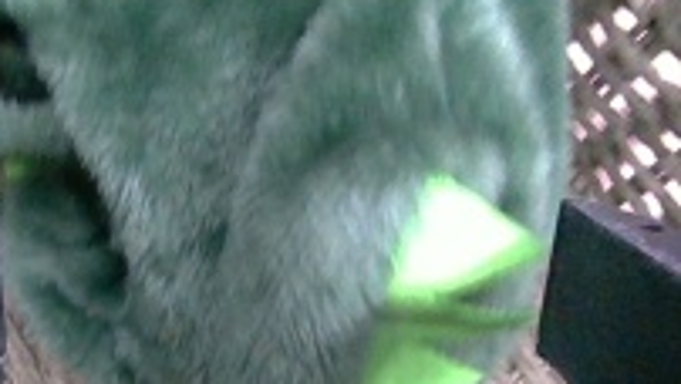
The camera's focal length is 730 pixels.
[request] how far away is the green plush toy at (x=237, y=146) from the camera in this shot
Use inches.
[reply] It's about 5.2 inches away.
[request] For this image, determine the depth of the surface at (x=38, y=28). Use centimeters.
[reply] 14.0 centimeters, roughly.
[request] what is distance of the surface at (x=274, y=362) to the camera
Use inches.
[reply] Around 4.8 inches.
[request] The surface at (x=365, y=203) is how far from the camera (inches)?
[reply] About 4.7 inches from the camera.
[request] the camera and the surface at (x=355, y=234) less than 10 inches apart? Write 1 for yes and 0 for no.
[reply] 1
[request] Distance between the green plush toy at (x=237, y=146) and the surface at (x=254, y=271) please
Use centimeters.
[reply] Estimated: 2.4 centimeters.
